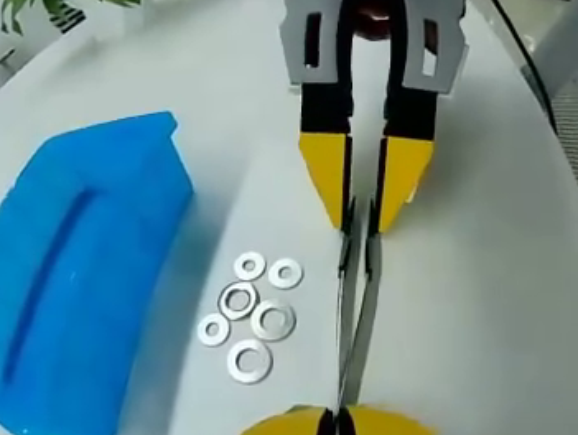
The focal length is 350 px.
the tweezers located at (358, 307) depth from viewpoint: 14.4 cm
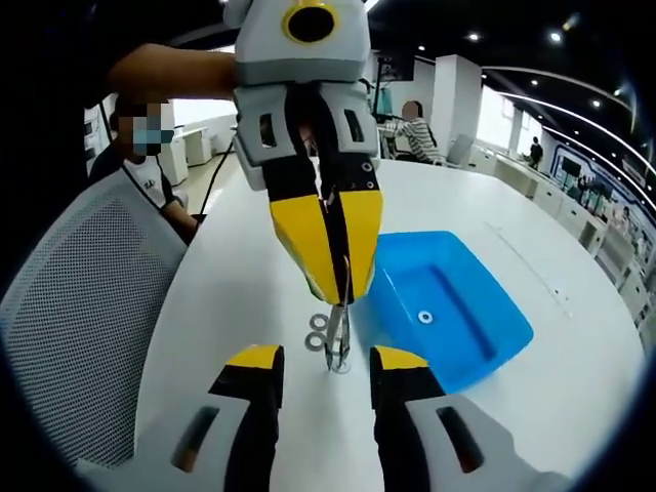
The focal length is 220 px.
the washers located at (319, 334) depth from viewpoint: 18.4 cm
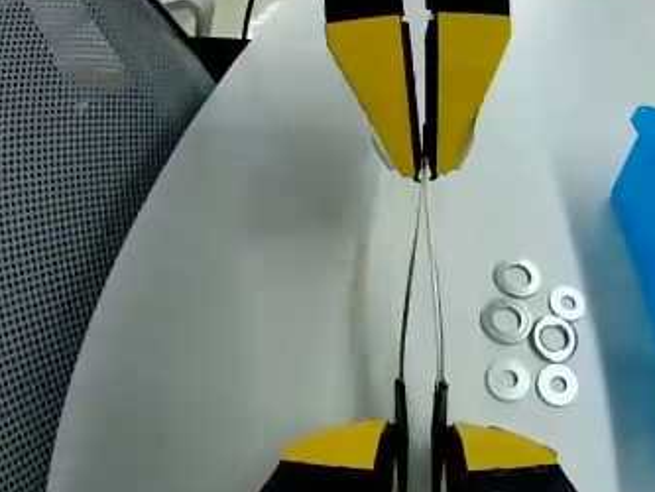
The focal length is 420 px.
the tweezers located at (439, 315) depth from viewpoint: 14.8 cm
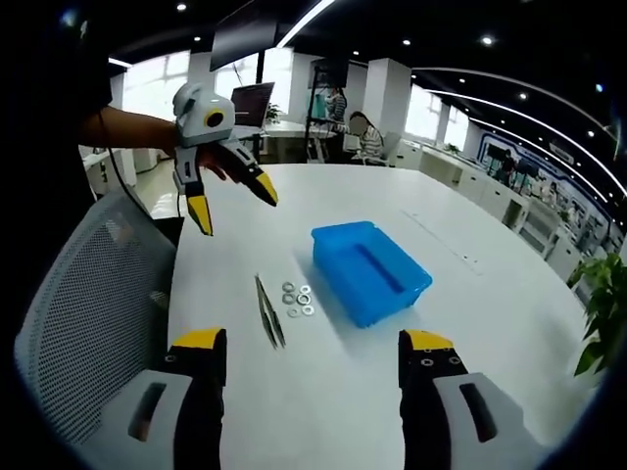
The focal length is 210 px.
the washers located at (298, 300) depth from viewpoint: 27.3 cm
